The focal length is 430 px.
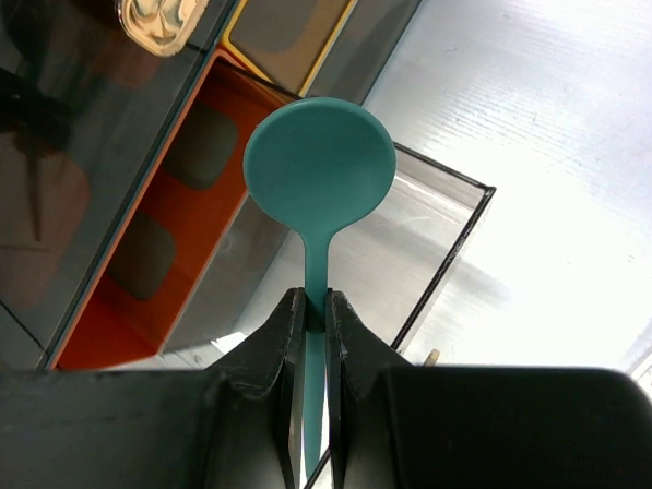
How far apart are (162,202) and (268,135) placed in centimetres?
16.5

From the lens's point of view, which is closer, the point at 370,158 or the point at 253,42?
the point at 370,158

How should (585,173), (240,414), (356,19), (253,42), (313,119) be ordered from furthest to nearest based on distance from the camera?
(585,173)
(356,19)
(253,42)
(313,119)
(240,414)

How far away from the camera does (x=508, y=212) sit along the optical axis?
0.880 feet

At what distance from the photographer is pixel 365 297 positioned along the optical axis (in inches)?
11.58

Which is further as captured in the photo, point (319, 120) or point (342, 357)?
point (319, 120)

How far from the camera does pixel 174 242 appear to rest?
24.7 cm

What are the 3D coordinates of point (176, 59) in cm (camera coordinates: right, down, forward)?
(-5.4, -6.7, 15.3)

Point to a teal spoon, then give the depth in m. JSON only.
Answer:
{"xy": [319, 165], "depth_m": 0.115}

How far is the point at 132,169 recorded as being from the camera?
16.3 centimetres

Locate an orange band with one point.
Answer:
(132, 263)

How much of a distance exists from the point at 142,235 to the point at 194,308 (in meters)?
0.054

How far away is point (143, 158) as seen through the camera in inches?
6.48

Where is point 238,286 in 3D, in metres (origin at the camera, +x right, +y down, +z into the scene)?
(-0.059, 0.028, 0.291)

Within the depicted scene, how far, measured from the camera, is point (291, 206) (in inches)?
4.85

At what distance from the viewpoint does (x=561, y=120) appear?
262mm

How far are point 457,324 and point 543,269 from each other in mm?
61

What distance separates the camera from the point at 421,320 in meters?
0.270

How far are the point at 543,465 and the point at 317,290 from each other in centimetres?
10.7
